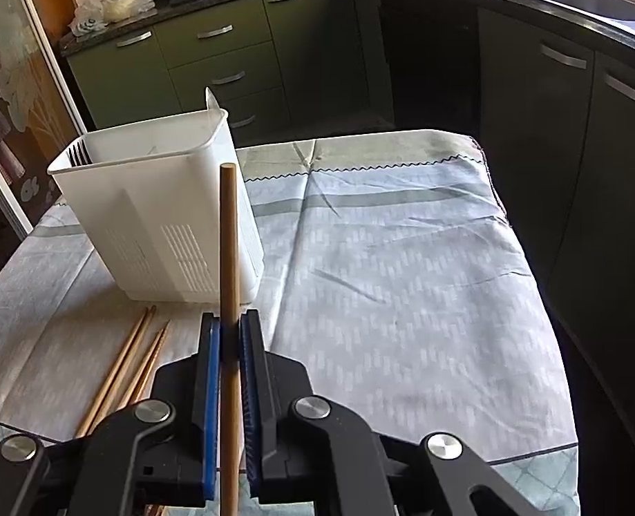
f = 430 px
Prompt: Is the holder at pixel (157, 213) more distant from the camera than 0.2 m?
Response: Yes.

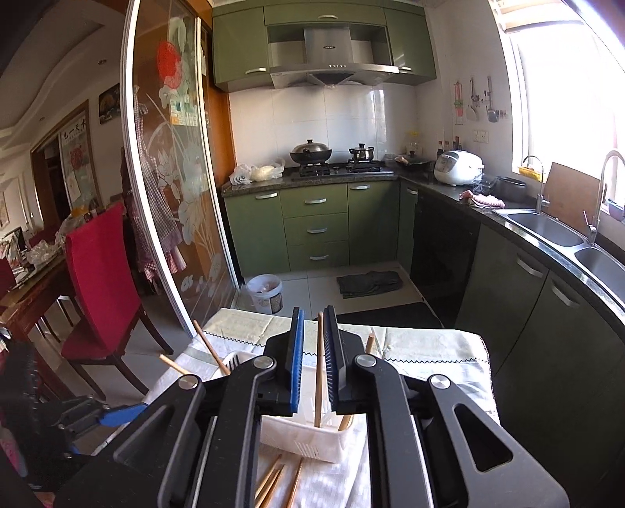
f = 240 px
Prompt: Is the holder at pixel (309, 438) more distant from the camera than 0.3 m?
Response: No.

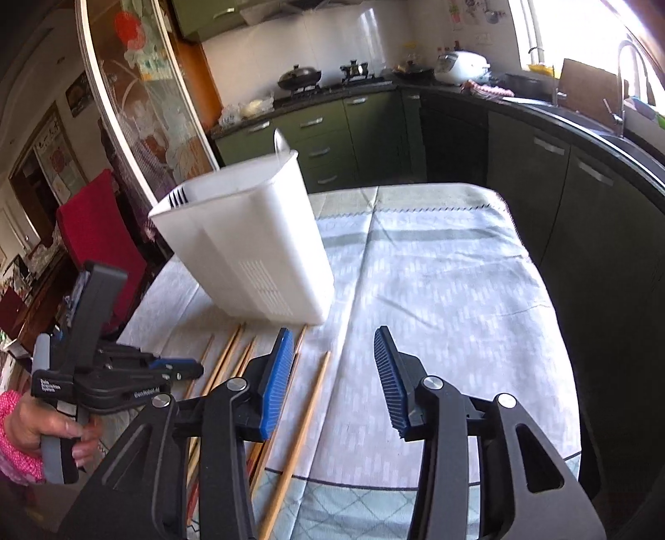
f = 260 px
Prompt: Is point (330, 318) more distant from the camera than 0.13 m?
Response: Yes.

